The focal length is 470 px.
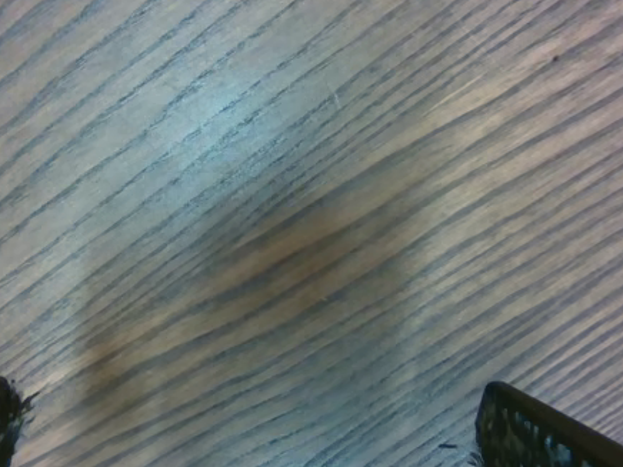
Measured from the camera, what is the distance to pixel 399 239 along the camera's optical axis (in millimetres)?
154

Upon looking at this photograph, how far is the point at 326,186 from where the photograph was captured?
0.151 metres

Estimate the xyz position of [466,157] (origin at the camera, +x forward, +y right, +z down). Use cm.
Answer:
(15.5, 4.9, -2.4)

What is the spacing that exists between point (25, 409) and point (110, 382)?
3.1 centimetres

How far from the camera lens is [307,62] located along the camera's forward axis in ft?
0.485

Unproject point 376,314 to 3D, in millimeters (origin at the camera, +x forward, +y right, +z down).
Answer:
(155, 21, 27)

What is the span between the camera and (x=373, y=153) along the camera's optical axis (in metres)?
0.152

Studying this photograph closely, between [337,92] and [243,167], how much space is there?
0.038 m

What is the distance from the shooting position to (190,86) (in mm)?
144

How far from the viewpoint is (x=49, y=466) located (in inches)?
5.76

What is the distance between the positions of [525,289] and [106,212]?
13.9cm

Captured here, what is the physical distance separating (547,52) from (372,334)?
0.106 meters

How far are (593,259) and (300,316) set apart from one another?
0.097m

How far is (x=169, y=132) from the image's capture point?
0.144 meters

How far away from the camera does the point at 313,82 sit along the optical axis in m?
0.148

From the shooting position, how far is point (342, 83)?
14.9cm

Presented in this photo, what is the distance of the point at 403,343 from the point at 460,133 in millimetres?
70

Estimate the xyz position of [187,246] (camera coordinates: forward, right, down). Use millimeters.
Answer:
(147, -40, 4)

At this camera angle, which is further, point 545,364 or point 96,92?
point 545,364
